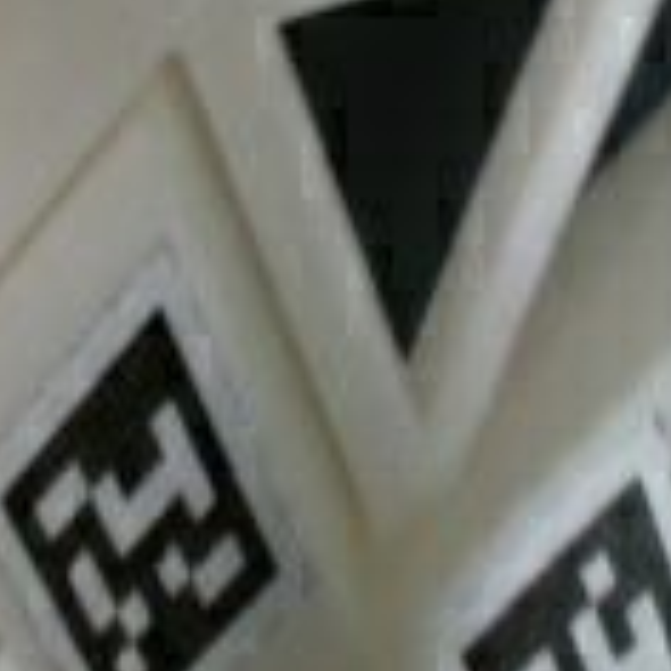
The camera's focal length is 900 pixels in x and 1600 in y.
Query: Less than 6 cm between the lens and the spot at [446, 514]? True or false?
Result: False.
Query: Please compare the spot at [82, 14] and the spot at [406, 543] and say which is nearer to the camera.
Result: It's the spot at [82, 14].
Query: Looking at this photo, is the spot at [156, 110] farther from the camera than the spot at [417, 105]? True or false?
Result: False.
